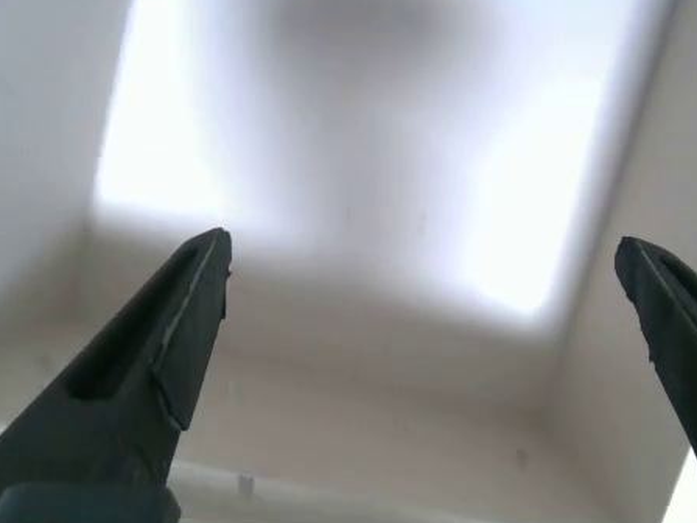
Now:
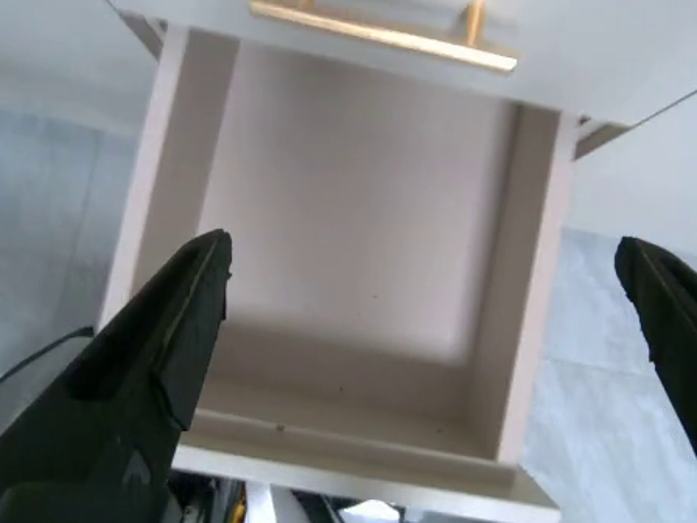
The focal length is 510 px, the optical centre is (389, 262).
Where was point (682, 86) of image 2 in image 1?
out of view
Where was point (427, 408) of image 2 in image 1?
[480, 398]
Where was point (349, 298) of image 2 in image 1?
[371, 221]
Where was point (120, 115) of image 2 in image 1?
out of view
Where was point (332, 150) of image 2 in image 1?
out of view
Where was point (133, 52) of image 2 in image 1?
out of view
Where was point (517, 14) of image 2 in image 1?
out of view
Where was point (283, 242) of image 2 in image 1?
[266, 119]
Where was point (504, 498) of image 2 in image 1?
out of view
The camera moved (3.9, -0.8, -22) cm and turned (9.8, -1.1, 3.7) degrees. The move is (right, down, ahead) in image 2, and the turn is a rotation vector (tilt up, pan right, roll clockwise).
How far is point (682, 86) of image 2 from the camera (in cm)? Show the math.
In image 1: out of view, so can't triangulate
Estimated depth: about 38.5 cm
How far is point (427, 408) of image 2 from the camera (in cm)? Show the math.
In image 1: (480, 398)
Lens distortion: small
With the camera's turn undone = (480, 398) rotated by (-9.8, 1.1, -3.7) degrees = (508, 490)
Parallax in y = 490 - 408 = 82 px
Pixels from centre = 490 - 262 = 228 px
Depth = (focal length * move down - pixels from centre * move ahead) / parallax = (510 * (-0.8) - 228 * (-22)) / 82 = (-408 - (-5016)) / 82 = 4608 / 82 = 56.2 cm
